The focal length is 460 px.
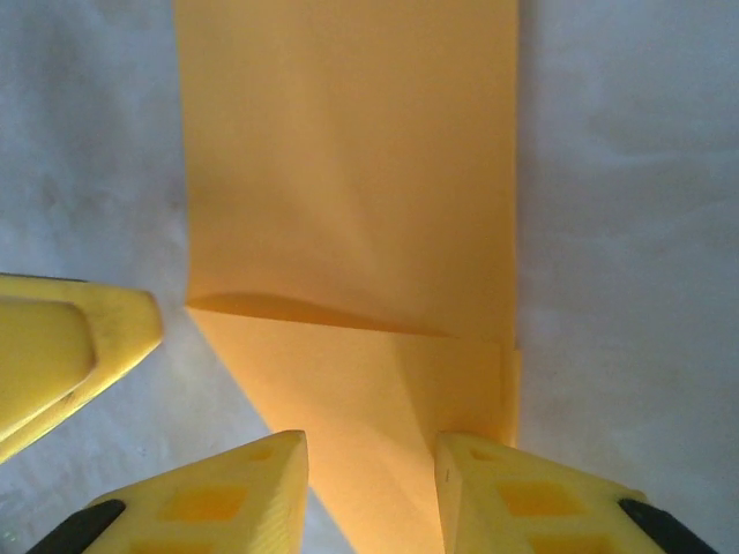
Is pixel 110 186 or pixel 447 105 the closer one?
pixel 447 105

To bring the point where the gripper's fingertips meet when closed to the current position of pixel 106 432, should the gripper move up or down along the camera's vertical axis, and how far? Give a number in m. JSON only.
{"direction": "down", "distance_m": 0.029}

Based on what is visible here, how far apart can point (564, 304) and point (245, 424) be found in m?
0.101

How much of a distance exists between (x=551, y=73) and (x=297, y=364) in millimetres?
87

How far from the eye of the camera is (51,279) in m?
0.130

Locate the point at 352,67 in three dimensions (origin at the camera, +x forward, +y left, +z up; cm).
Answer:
(9.8, 0.4, 4.6)

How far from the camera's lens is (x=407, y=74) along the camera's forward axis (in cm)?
9.1

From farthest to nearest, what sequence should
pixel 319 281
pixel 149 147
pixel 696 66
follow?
pixel 149 147 > pixel 319 281 > pixel 696 66

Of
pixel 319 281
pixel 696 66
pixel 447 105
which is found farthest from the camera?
pixel 319 281

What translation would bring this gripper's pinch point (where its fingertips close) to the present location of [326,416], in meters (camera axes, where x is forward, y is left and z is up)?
(0.023, 0.012, 0.001)

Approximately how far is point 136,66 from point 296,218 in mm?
79

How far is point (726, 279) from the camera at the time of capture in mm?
69

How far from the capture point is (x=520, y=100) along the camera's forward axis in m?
0.081

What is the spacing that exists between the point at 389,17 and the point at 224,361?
0.103 m

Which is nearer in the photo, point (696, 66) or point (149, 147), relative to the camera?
point (696, 66)

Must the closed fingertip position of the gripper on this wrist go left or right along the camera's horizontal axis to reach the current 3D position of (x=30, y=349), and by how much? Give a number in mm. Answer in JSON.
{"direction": "left", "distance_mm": 63}

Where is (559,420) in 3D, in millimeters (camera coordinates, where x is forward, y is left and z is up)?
(86, -36, -27)

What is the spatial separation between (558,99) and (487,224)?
0.025 m

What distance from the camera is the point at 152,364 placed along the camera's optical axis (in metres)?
0.162

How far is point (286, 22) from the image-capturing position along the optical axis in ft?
0.347

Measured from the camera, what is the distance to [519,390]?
0.295 feet

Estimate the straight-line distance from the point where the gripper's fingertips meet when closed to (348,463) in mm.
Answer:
25

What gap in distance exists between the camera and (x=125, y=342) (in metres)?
0.130

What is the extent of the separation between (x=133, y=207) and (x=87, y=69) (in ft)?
0.167

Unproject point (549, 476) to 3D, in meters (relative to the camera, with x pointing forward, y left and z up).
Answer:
(0.070, -0.028, -0.030)

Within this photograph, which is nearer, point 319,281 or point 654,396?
point 654,396

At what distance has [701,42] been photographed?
2.61 inches
